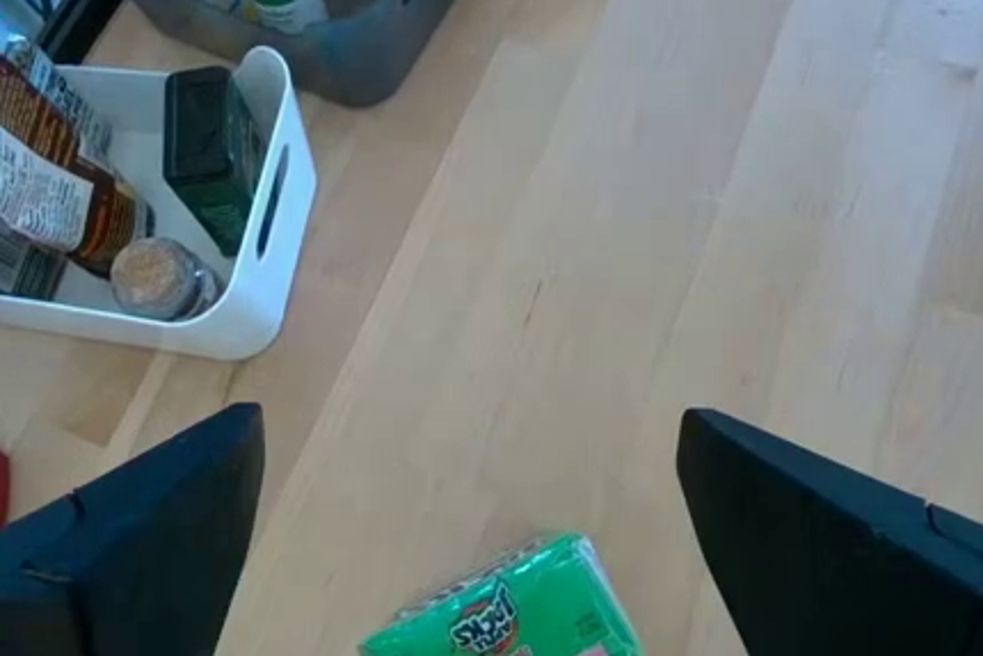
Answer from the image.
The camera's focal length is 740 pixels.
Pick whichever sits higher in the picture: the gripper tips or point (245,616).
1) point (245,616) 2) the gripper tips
2
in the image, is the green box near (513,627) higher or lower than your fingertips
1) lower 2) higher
1
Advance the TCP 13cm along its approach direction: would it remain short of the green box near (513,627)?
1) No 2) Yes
1
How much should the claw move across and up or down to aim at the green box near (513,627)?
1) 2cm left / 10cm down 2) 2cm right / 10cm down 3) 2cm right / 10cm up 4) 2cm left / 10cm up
2
